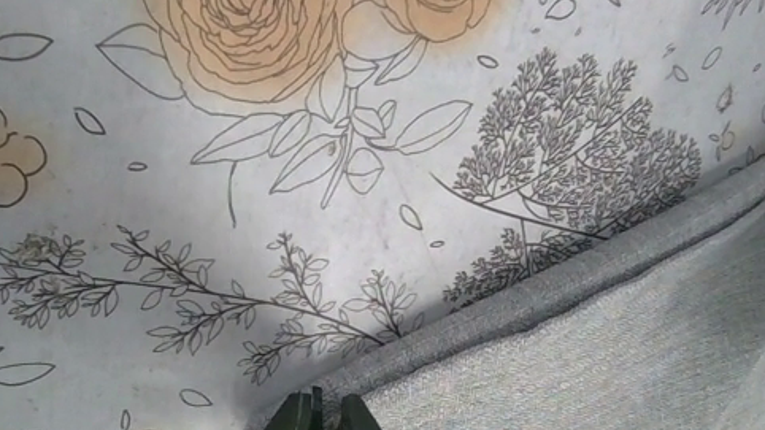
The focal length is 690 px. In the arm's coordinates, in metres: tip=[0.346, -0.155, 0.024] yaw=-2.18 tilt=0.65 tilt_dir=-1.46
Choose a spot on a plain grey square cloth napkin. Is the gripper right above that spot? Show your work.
Plain grey square cloth napkin: pixel (578, 394)
Spot straight below the gripper: (300, 375)
Offset right in the picture ≈ 0.092 m
Offset up in the picture ≈ -0.031 m
Picture right, in the arm's axes = (cos(yaw), sin(yaw)) = (cos(-2.18), sin(-2.18)) = (-0.572, -0.820)
Picture up, in the arm's axes = (-sin(yaw), cos(yaw)) = (0.820, -0.572)
Move = offset right × picture right + offset up × picture up = 0.092 × (-0.572, -0.820) + (-0.031) × (0.820, -0.572) = (-0.078, -0.058) m
Target = tip + move = (0.346, -0.155) + (-0.078, -0.058) = (0.268, -0.213) m
Length of the move = √((-0.078)² + (-0.058)²) = 0.097 m
Lined up (within 0.02 m)? 0.097 ≥ 0.02, so no
